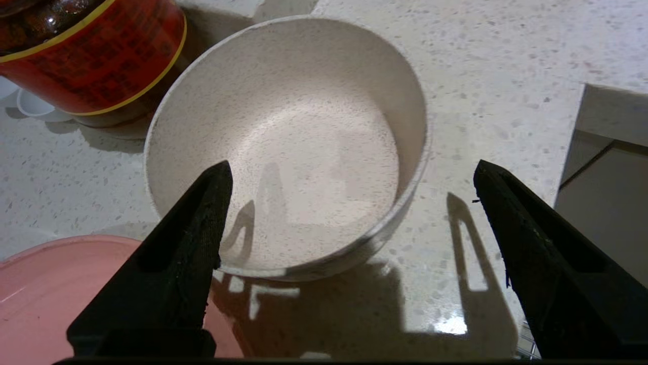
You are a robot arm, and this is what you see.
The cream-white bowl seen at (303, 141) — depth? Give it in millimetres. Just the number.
190
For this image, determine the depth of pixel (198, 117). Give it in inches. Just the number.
6.8
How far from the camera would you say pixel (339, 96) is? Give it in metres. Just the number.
0.189
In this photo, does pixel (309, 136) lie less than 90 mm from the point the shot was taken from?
No
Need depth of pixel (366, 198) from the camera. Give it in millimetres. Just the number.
169
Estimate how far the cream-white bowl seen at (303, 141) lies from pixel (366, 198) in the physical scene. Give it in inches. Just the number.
2.0
